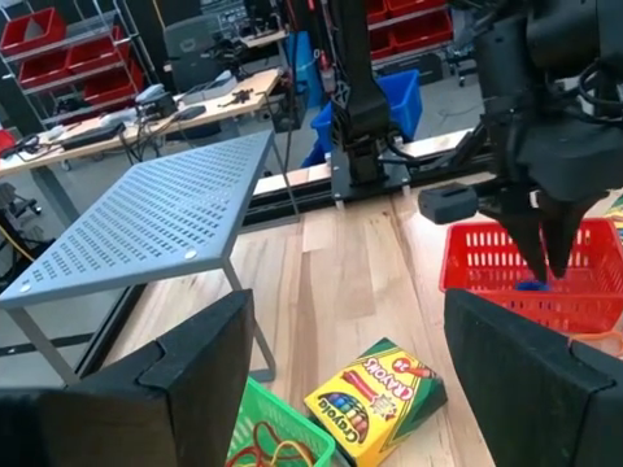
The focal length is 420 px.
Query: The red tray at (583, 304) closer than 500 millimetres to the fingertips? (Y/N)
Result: Y
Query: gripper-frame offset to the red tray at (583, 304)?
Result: right 215 millimetres, then down 116 millimetres, then forward 214 millimetres
